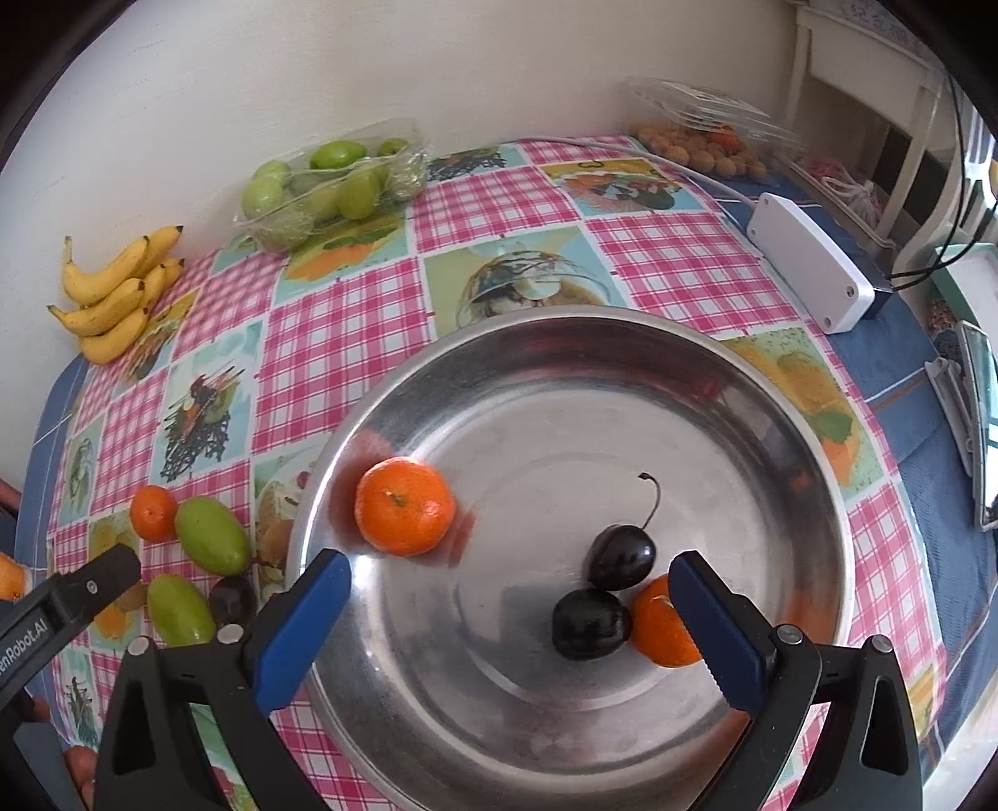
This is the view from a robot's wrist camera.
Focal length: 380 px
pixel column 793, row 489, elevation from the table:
0.7 inches
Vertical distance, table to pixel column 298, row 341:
0.0 inches
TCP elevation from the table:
1.2 inches
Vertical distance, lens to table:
6.4 inches
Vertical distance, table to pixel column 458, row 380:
0.8 inches
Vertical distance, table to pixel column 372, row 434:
1.0 inches
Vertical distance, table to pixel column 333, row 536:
0.9 inches
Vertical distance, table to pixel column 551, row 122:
0.7 inches
